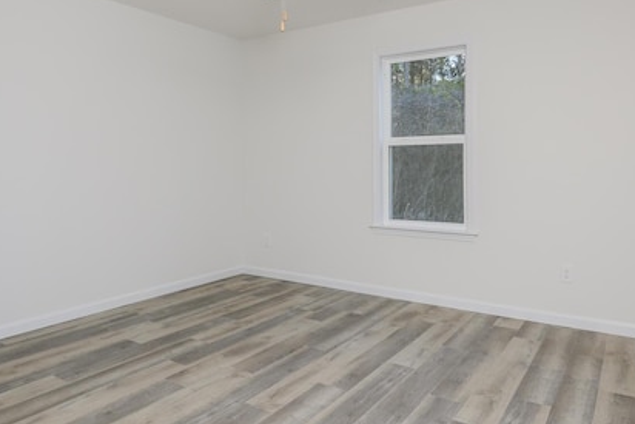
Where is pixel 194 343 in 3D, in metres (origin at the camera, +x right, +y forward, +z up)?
(-0.83, 3.38, -0.89)

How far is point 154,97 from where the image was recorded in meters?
4.49

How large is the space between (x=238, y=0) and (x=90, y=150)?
1.69 metres

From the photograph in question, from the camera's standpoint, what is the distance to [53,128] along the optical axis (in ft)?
12.4

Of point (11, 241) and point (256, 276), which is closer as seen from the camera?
point (11, 241)

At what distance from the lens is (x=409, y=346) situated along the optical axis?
10.7 ft

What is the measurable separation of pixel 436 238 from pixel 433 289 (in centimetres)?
44

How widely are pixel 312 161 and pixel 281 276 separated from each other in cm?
126

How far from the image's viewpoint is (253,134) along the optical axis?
17.4 ft

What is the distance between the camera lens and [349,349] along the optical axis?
3.21 metres

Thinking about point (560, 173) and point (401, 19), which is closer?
point (560, 173)

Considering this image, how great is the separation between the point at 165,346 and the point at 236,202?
227 centimetres

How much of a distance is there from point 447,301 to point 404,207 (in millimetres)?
917

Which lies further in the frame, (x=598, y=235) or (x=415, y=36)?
(x=415, y=36)

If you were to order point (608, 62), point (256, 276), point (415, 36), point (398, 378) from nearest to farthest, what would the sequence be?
point (398, 378) → point (608, 62) → point (415, 36) → point (256, 276)

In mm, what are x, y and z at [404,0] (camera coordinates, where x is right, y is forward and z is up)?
(706, 3968, 1704)

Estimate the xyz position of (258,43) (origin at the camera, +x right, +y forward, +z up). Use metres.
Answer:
(-0.62, 5.19, 1.76)

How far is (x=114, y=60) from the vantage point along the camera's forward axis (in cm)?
415

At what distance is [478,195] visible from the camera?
3916mm

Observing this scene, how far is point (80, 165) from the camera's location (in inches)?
156

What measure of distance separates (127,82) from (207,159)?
3.55 feet

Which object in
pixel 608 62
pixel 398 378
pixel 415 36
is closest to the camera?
pixel 398 378

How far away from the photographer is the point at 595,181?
3414 millimetres
